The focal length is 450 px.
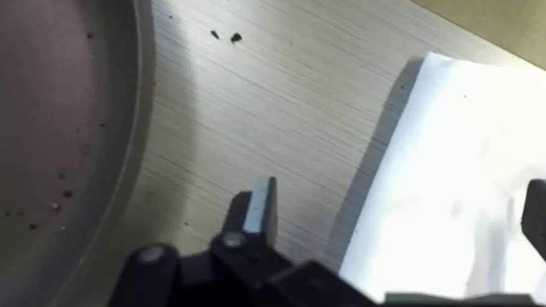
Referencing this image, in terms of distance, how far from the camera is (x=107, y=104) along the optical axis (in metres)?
0.241

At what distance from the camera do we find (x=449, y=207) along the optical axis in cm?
23.7

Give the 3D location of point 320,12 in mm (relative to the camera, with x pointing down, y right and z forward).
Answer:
(-79, 26, 248)

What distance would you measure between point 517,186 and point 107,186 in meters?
0.209

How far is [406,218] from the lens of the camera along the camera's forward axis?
23.5 centimetres

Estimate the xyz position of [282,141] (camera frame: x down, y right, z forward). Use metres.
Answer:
(-0.007, 0.005, 0.245)

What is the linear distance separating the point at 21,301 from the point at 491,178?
0.790 feet

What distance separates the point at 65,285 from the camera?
0.183m

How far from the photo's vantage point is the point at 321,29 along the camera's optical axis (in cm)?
24.8

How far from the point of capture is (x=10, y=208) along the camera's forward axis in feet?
0.787

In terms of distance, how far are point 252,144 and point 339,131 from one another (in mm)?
48

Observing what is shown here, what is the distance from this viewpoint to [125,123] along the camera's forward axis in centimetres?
21.3

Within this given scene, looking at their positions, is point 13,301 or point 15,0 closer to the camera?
point 13,301

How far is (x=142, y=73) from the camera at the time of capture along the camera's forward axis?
191mm

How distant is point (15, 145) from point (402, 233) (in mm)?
203

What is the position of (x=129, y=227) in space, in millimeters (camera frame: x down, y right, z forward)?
(38, -74, 243)

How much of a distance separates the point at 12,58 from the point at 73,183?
2.87 inches

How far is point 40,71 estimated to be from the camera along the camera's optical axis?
0.245 meters

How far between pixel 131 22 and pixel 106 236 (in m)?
0.091
